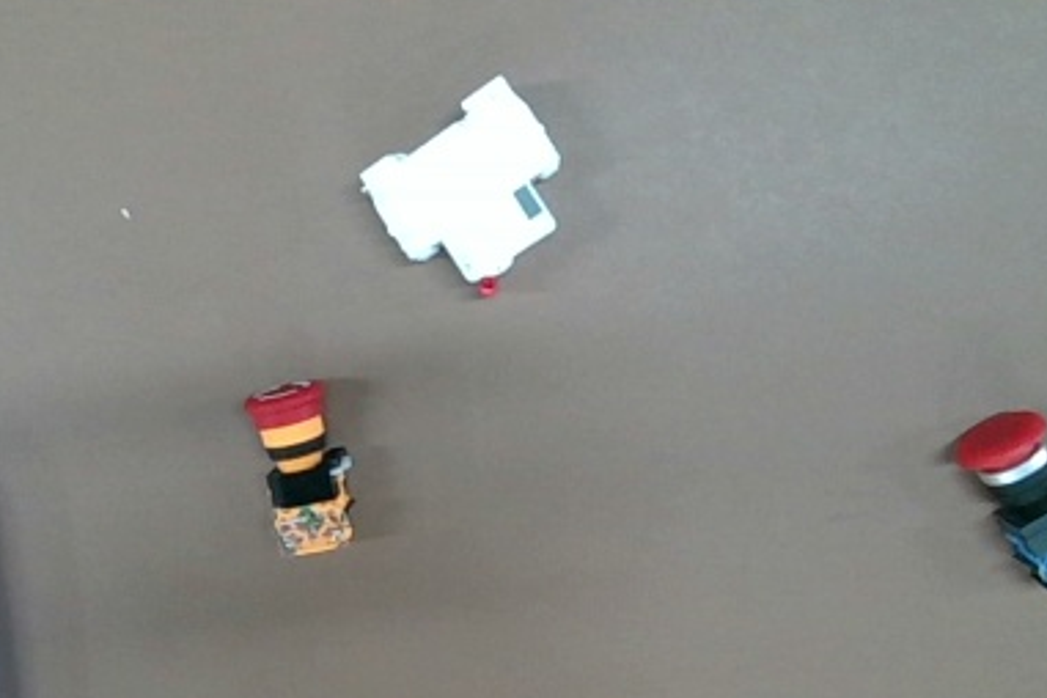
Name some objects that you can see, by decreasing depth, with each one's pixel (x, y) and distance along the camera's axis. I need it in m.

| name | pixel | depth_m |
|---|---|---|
| red-capped toy figure | [306, 482] | 0.490 |
| white plastic toy | [468, 193] | 0.451 |

